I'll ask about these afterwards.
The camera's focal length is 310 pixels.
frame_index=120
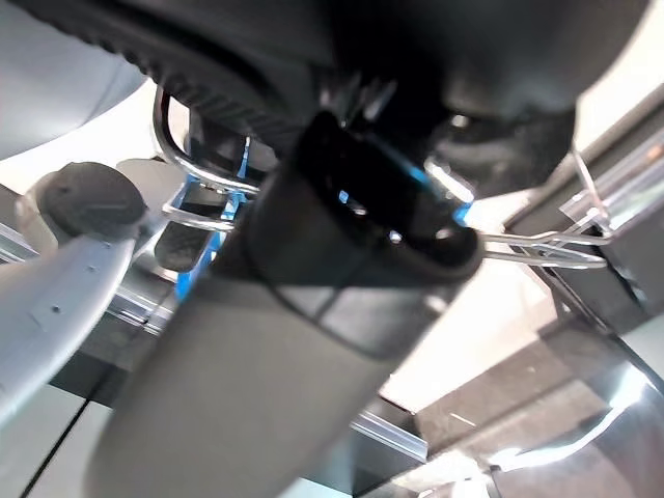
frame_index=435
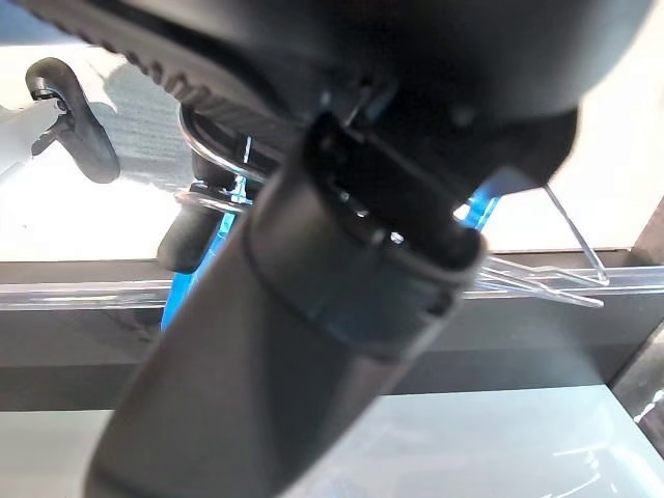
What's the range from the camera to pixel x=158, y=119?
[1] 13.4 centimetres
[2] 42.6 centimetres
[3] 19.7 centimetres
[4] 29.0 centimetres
2
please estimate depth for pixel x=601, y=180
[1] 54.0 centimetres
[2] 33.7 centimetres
1
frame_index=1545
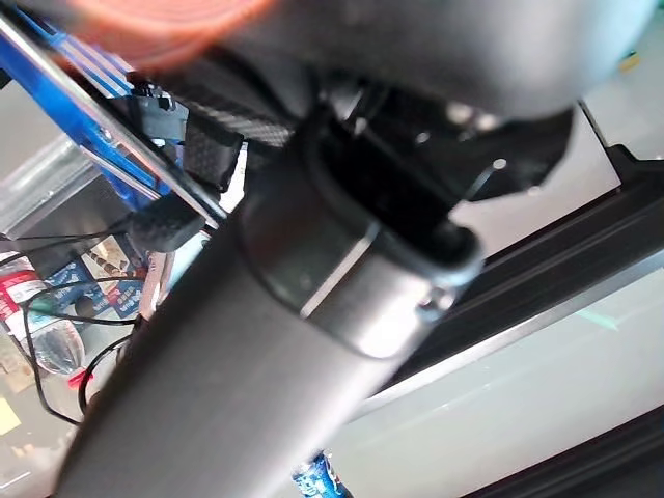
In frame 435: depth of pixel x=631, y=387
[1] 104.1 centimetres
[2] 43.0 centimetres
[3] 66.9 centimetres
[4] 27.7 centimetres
3
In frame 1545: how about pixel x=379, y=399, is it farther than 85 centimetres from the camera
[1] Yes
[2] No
2
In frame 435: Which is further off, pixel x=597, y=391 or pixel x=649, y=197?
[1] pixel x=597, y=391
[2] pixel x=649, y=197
1
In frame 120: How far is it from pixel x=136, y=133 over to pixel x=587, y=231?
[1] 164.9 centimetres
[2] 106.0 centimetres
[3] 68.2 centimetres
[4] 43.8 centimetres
3
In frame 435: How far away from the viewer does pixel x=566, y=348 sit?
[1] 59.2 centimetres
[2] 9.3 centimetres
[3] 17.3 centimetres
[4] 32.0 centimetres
1
